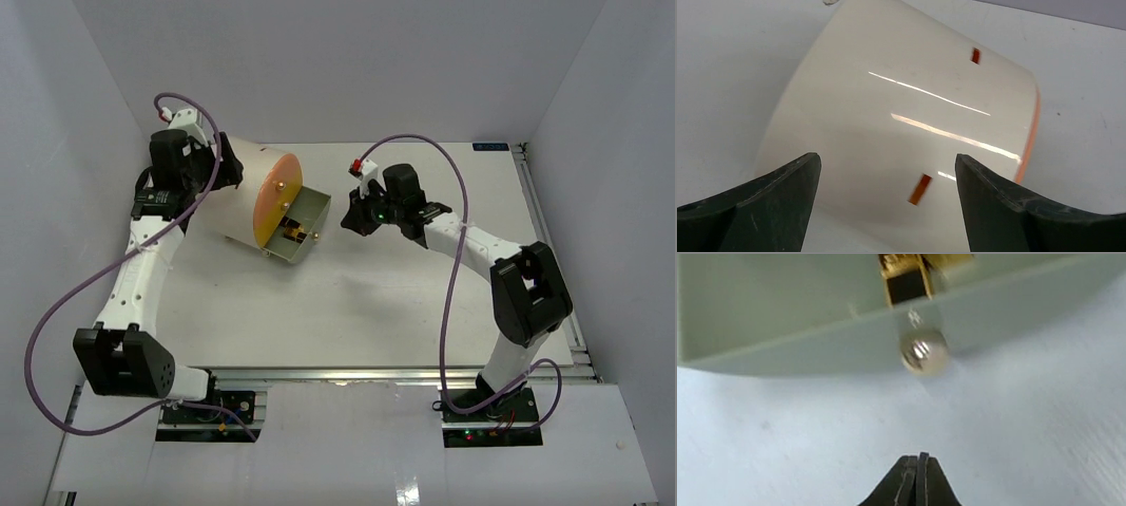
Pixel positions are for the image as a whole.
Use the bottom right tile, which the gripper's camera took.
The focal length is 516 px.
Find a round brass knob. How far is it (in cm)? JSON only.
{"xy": [926, 353], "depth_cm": 24.1}
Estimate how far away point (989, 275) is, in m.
0.28
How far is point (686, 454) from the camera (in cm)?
32.9
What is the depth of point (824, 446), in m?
0.30
